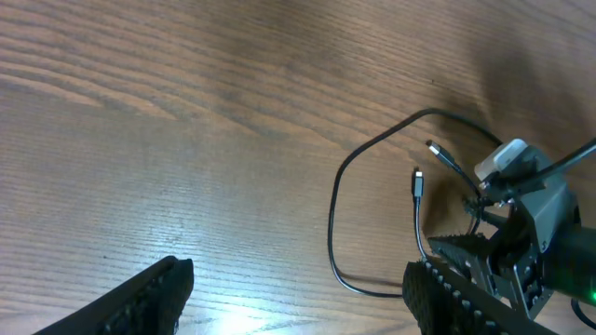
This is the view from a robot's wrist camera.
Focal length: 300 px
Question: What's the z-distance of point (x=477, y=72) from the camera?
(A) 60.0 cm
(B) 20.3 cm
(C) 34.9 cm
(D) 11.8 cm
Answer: C

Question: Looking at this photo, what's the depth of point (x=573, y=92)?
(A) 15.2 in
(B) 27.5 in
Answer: A

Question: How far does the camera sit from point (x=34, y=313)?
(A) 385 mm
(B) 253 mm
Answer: B

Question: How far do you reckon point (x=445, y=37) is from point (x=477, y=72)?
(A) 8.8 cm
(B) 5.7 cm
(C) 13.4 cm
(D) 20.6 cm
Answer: B

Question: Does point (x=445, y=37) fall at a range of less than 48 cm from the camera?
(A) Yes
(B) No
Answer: A

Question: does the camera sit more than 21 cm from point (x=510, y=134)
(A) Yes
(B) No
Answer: A

